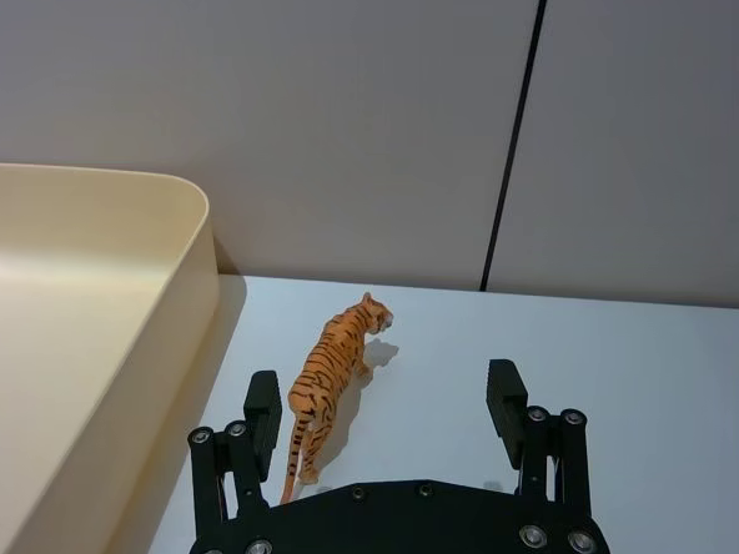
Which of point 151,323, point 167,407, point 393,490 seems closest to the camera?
point 393,490

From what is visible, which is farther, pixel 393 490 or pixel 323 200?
pixel 323 200

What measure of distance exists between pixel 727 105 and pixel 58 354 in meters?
0.43

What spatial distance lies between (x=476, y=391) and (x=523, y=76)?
191mm

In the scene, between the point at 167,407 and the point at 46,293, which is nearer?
the point at 167,407

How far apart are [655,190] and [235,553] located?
32.5 centimetres

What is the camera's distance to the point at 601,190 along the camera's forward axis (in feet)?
1.05

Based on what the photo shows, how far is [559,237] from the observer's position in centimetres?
34.8

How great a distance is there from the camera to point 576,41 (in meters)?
0.27

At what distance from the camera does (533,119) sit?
0.968ft

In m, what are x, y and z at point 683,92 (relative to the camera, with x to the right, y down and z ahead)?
(0.180, -0.106, 0.276)

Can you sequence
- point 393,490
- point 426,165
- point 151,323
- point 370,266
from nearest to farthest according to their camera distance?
point 393,490
point 151,323
point 426,165
point 370,266

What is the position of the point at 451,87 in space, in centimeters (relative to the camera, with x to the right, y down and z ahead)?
(4.8, -11.2, 28.9)

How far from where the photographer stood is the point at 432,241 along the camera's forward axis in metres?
0.36

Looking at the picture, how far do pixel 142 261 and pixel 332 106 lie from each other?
183mm

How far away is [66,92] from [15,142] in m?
0.06

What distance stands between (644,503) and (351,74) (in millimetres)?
290

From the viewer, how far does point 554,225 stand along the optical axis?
34.1 centimetres

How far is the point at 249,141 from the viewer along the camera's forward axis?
0.32m

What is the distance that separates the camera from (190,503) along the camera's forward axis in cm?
25.2

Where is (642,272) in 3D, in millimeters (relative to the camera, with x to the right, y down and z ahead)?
(203, -3, 360)

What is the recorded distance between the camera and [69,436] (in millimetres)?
274
